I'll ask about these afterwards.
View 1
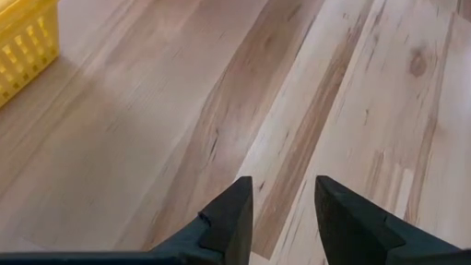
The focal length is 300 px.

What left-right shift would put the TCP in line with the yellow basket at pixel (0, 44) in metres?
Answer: left 0.126 m
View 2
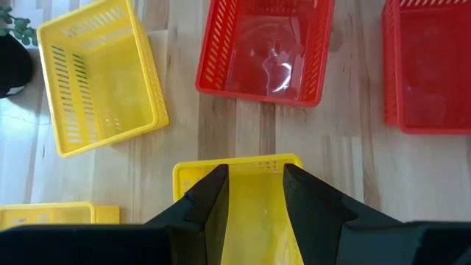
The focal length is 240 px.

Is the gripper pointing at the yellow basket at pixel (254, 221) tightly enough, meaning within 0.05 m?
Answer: no
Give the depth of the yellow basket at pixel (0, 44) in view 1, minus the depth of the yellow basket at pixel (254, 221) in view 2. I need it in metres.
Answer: -0.122 m
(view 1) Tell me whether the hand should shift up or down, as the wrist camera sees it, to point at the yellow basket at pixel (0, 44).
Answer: up
